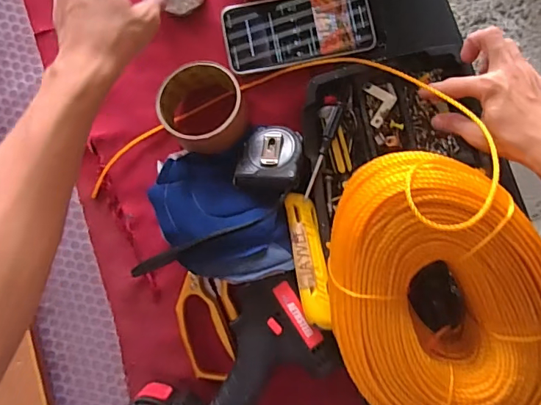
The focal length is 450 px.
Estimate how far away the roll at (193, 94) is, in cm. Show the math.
Edges: (201, 61), (201, 153)
Actual size ~ 9.5 cm
Size in the image = 153 - 61 = 92 px
Depth = focal length * actual size / size in the image = 450 * 9.5 / 92 = 46.5 cm
